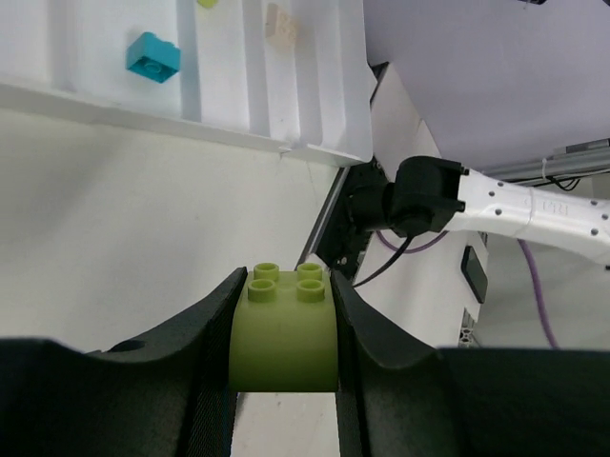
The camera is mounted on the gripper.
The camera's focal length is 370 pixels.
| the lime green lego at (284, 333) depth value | 0.107 metres |
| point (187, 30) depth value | 0.332 metres |
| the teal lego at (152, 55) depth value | 0.290 metres |
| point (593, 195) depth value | 0.676 metres |
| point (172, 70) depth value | 0.309 metres |
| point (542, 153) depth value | 0.685 metres |
